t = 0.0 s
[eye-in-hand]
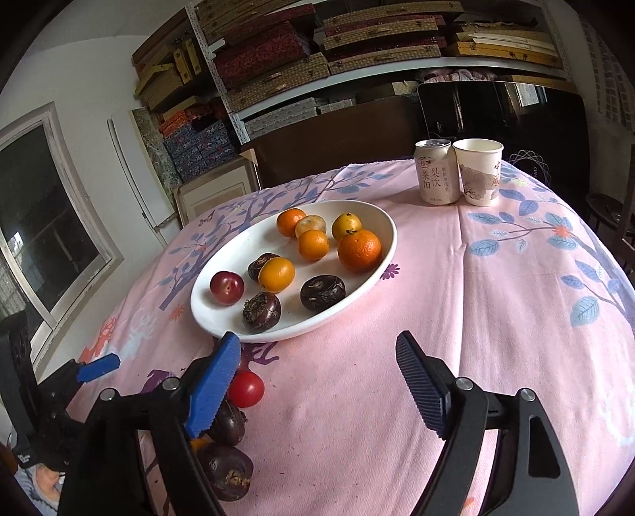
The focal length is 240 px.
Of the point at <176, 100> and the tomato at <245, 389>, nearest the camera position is the tomato at <245, 389>.
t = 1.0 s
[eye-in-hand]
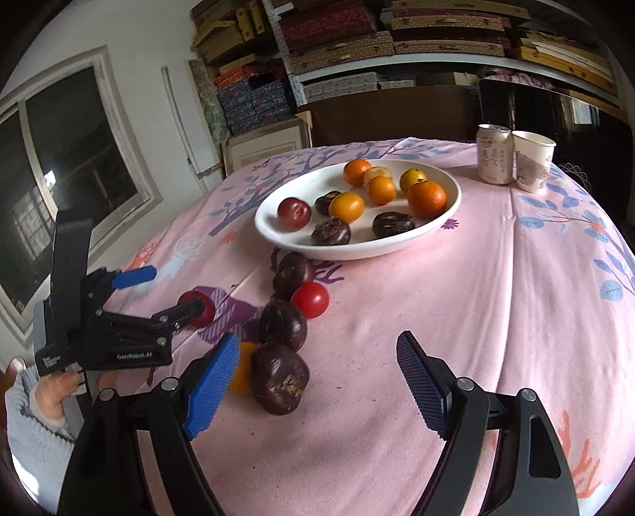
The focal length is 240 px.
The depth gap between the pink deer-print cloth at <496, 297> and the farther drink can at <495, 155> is 10.6 cm.
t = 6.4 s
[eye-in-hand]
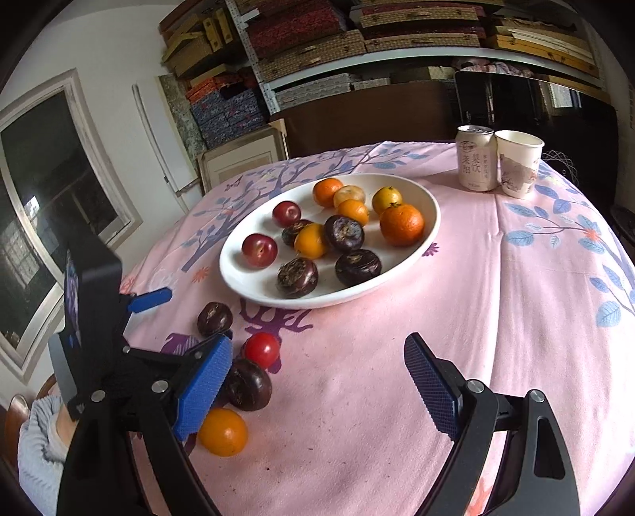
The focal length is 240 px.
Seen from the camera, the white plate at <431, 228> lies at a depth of 21.1 cm.
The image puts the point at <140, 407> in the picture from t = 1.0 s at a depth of 5.9 cm.
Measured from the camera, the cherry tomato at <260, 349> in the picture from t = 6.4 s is 17.8 cm away.
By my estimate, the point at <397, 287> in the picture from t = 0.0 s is 23.0 cm from the camera.
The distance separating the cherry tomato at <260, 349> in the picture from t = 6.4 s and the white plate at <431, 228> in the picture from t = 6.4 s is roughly 18.3 cm.
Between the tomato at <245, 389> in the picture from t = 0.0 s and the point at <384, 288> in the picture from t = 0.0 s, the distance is 15.8 cm.
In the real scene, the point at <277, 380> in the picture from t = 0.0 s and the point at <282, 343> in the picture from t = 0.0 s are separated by 3.8 cm, point to point.
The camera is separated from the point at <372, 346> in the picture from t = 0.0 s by 19.0 cm.
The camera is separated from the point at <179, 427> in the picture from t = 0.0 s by 5.1 cm.
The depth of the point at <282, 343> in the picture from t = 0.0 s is 22.1 cm.
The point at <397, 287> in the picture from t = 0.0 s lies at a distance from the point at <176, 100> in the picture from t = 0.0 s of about 179.4 cm.
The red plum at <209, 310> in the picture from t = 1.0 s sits 21.9 cm from the camera.
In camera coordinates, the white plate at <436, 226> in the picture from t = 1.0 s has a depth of 19.9 cm.
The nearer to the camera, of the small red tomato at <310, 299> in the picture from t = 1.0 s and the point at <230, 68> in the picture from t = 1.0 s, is the small red tomato at <310, 299> in the picture from t = 1.0 s.
